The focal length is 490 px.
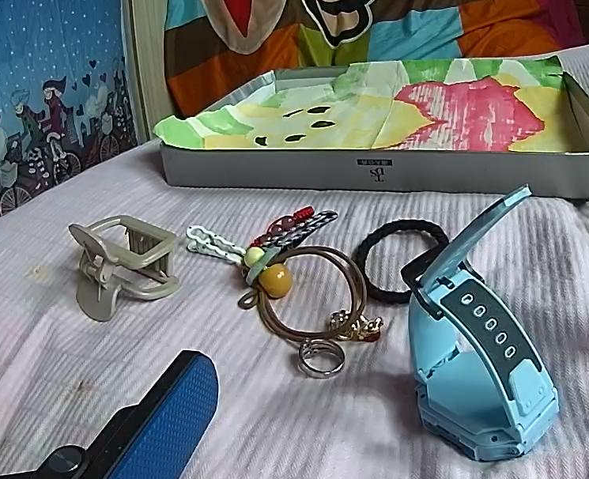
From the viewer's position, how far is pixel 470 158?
0.951 ft

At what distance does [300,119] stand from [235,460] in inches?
15.00

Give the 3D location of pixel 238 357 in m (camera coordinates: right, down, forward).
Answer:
(-0.027, 0.052, 0.214)

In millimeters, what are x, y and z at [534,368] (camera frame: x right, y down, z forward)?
(78, 45, 144)

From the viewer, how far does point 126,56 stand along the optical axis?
1.345m

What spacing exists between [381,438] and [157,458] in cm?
10.6

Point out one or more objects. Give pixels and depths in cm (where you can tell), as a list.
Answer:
- grey shallow box [383, 175]: 31.9 cm
- black hair tie [399, 258]
- light blue watch [481, 363]

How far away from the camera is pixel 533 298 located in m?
0.199

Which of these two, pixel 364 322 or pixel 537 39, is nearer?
pixel 364 322

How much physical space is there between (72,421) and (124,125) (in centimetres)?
126.8

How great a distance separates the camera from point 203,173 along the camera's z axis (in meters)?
0.372

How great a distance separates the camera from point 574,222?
244 mm

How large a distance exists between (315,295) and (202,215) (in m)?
0.118

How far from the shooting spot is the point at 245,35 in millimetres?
1383

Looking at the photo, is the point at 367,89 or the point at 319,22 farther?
the point at 319,22

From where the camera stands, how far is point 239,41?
54.82 inches

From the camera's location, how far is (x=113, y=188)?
1.210ft

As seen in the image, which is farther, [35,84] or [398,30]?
[398,30]
